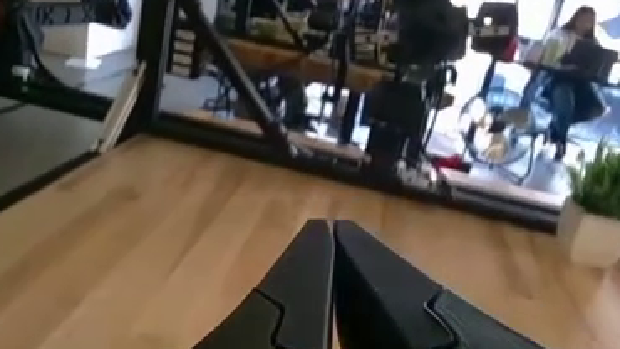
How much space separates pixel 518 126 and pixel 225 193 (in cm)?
428.9

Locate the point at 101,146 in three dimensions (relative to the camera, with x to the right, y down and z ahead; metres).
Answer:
(-0.284, -0.038, 0.728)

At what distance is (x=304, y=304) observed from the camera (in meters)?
0.071

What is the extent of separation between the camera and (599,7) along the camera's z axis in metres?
4.499

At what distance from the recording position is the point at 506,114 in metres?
4.539

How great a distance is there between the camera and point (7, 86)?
851 millimetres

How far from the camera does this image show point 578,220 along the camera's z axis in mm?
689

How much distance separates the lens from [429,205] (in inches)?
31.03

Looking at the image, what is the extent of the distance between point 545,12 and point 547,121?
92.3 centimetres

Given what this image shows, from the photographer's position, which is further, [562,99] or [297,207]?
[562,99]

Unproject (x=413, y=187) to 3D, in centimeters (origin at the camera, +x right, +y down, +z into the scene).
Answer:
(14.8, 1.8, 79.1)

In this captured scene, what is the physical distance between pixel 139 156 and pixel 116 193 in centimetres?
12.7

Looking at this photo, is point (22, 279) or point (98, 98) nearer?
point (22, 279)

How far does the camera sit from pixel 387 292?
76mm

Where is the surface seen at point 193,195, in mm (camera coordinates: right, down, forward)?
(-141, 25, 654)

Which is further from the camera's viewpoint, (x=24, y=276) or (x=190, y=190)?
(x=190, y=190)

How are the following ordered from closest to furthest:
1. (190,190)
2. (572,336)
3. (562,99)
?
1. (572,336)
2. (190,190)
3. (562,99)

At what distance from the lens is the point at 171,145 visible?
0.801 meters

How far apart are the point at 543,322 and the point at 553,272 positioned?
133 millimetres

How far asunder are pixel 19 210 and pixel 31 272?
11.5 cm

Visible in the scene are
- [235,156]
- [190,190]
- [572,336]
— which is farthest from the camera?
[235,156]

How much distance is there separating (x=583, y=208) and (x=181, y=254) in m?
0.493

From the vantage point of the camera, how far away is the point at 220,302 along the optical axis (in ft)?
1.532
